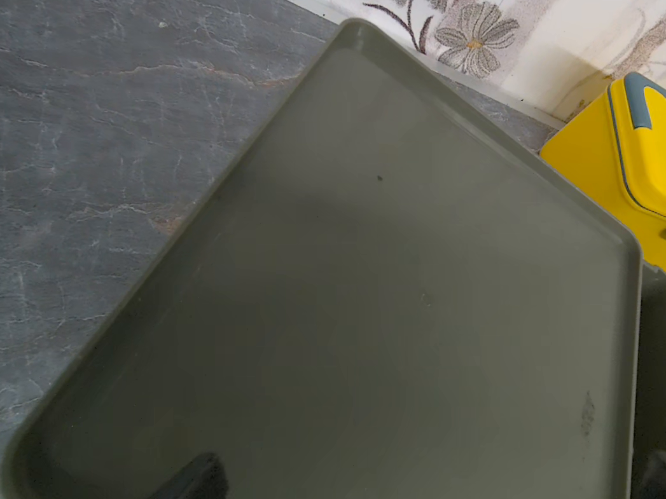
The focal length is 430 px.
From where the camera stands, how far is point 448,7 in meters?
0.50

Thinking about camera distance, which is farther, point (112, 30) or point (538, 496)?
point (112, 30)

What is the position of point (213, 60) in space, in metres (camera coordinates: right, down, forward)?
(-0.105, -0.165, 0.426)

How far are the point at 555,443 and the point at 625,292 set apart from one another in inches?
3.60

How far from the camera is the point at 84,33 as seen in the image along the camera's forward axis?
398 millimetres

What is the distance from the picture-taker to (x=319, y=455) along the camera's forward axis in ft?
0.47

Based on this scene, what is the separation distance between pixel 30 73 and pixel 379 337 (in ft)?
1.16

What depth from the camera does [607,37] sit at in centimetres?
49.1

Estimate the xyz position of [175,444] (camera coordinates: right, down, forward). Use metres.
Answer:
(-0.042, 0.051, 0.134)

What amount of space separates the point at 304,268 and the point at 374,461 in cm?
6.6

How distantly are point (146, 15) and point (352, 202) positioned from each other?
34.7 cm

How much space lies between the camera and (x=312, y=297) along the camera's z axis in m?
0.16

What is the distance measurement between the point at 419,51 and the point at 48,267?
456 mm

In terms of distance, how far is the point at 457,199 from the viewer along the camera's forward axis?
193 mm

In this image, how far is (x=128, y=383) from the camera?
0.14 m

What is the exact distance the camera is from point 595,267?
20.1cm

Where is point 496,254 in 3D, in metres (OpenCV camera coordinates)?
(0.077, 0.002, 0.188)

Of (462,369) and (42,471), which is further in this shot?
(462,369)

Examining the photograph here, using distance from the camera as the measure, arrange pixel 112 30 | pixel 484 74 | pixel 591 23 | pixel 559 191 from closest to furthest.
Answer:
1. pixel 559 191
2. pixel 112 30
3. pixel 591 23
4. pixel 484 74

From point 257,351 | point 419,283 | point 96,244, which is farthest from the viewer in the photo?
point 96,244

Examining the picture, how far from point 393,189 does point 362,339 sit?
0.06 m

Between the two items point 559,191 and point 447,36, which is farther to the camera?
point 447,36

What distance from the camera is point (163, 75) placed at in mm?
405
